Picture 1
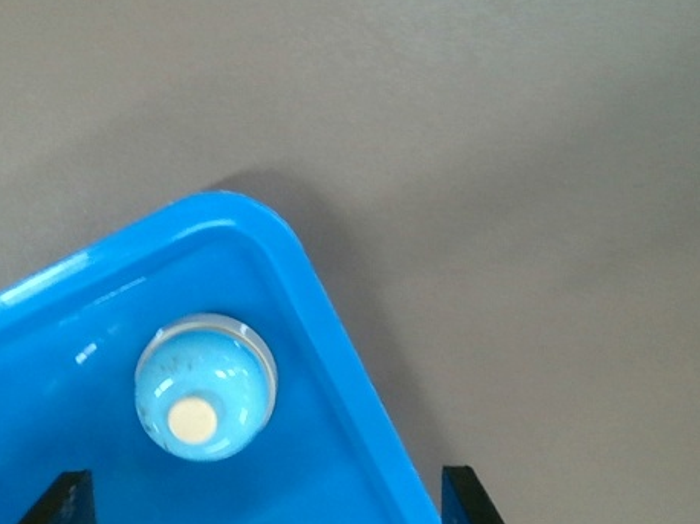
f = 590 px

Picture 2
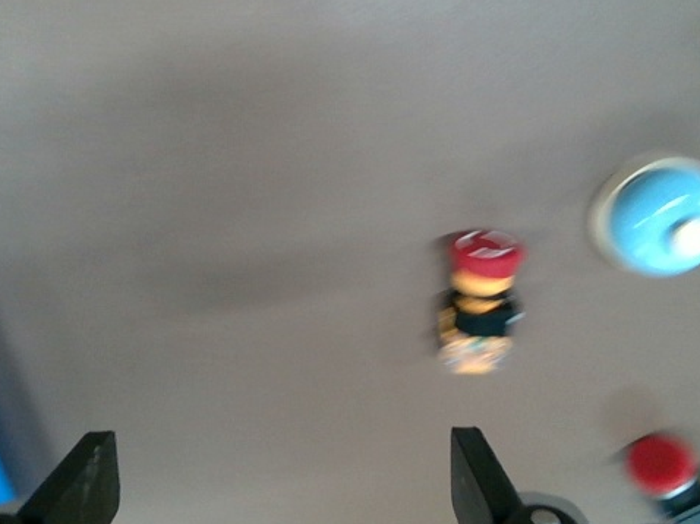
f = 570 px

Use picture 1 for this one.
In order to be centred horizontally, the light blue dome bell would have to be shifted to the right.
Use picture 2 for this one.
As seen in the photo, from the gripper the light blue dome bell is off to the right.
